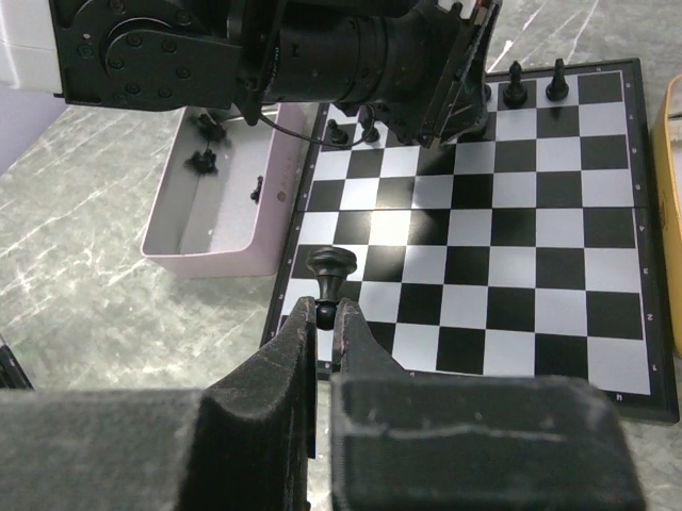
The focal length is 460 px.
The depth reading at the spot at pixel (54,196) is 57.4 cm.
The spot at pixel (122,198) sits 53.0 cm from the camera.
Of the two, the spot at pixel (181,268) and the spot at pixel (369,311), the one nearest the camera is the spot at pixel (369,311).
